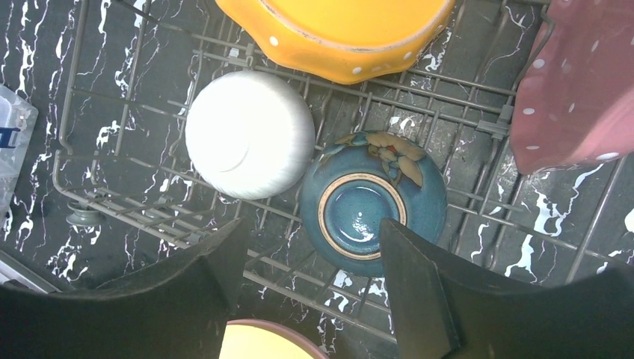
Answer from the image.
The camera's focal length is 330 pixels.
What's the actual width across the white bowl near (250, 126)?
(A) 77.8 centimetres (B) 39.9 centimetres (C) 10.5 centimetres (D) 20.5 centimetres
C

Next, the distance between the orange plate near (351, 40) and the pink plate near (573, 108).
(A) 4.1 centimetres (B) 6.0 centimetres (C) 8.9 centimetres (D) 13.0 centimetres
D

what depth is the pink plate near (573, 108) at
(A) 10.8 centimetres (B) 17.6 centimetres (C) 28.7 centimetres (D) 6.6 centimetres
B

